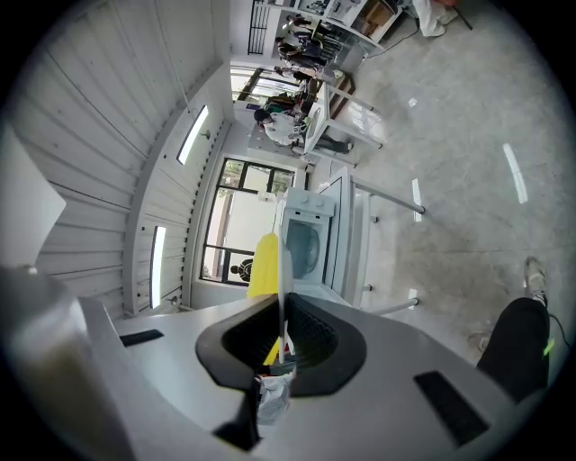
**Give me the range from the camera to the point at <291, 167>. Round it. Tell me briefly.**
The point at <291, 167> sits about 380 cm away.

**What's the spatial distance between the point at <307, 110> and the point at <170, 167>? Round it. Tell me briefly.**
roughly 379 cm

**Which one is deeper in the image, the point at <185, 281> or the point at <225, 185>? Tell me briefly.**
The point at <225, 185> is further.

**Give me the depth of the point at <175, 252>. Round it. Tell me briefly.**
Maybe 242 cm.

